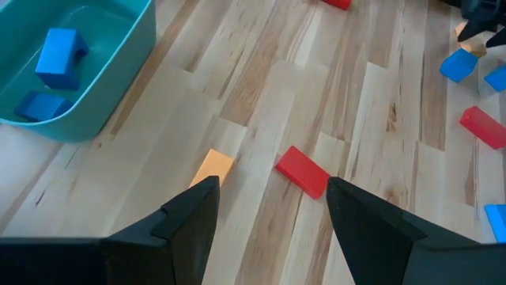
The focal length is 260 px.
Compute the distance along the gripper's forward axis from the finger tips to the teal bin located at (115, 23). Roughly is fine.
26 cm.
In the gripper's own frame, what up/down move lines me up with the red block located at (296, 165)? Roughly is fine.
7 cm down.
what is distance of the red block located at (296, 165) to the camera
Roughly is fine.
29 cm.
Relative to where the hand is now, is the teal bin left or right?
Left.
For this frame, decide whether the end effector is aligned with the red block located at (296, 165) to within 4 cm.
No.
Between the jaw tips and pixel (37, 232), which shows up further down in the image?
Pixel (37, 232).
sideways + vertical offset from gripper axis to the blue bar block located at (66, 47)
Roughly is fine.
21 cm to the left, 6 cm up.
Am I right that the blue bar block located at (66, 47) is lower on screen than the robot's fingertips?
No.
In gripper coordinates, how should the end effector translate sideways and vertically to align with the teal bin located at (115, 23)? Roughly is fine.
19 cm to the left, 9 cm up.
